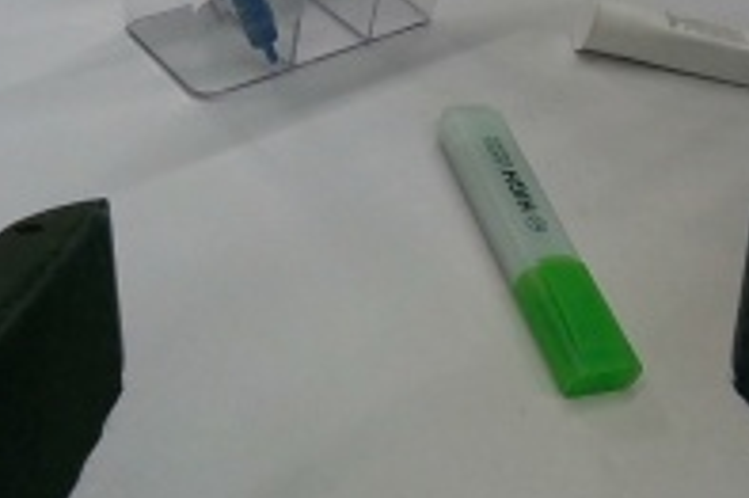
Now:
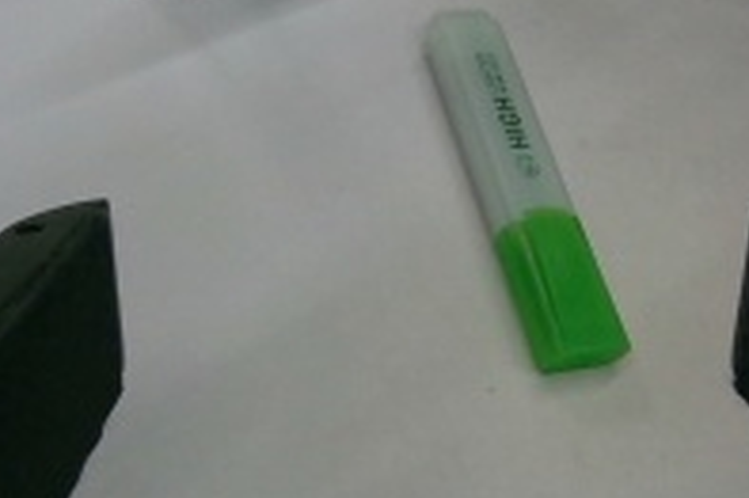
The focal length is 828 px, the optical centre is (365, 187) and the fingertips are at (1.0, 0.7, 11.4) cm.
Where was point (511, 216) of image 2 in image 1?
[526, 264]
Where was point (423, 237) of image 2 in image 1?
[448, 288]
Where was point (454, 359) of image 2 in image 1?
[486, 386]
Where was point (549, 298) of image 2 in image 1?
[567, 332]
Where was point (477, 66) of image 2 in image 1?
[485, 148]
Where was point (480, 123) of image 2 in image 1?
[492, 192]
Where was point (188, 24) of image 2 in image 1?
[234, 125]
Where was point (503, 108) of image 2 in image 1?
[511, 179]
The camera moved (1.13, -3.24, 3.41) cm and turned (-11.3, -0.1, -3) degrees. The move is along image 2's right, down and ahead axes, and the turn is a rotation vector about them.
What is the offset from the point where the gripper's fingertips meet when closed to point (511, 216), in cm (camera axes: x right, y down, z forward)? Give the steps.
Match in image 1: (526, 264)
Lens distortion: small
With the camera's turn undone = (526, 264) rotated by (11.3, 0.1, 3) degrees = (528, 109)
Disparity in y = 109 - 216 = -107 px
Pixels from centre = 109 - 187 = -78 px
Depth = (focal length * move down - pixels from centre * move ahead) / disparity = (828 * (-3.24) - (-78) * 3.41) / (-107) = (-2682.72 - (-265.98)) / (-107) = -2416.74 / (-107) = 22.6 cm
Right of the camera = (x - centre x) * depth / focal length = (511 - 365) * 22.6 / 828 = 4.0 cm
Down from the camera = (y - centre y) * depth / focal length = (216 - 187) * 22.6 / 828 = 0.8 cm
From the fingertips = (right, down, depth) - fingertips = (4.0, 0.8, 22.6) - (1.0, 0.7, 11.4) = (3.0, 0.1, 11.2) cm
If I closed now, would that point be between the fingertips? no
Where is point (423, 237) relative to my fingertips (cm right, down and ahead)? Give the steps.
Match in image 1: (448, 288)
Lens distortion: small
With the camera's turn undone = (448, 288) rotated by (11.3, 0.1, 3) degrees = (448, 128)
Disparity in y = 128 - 237 = -109 px
Pixels from centre = 128 - 187 = -59 px
Depth = (focal length * move down - pixels from centre * move ahead) / disparity = (828 * (-3.24) - (-59) * 3.41) / (-109) = (-2682.72 - (-201.19)) / (-109) = -2481.53 / (-109) = 22.8 cm
Right of the camera = (x - centre x) * depth / focal length = (423 - 365) * 22.8 / 828 = 1.6 cm
Down from the camera = (y - centre y) * depth / focal length = (237 - 187) * 22.8 / 828 = 1.4 cm
From the fingertips = (right, down, depth) - fingertips = (1.6, 1.4, 22.8) - (1.0, 0.7, 11.4) = (0.6, 0.7, 11.4) cm
If I closed now, would that point be between the fingertips? no
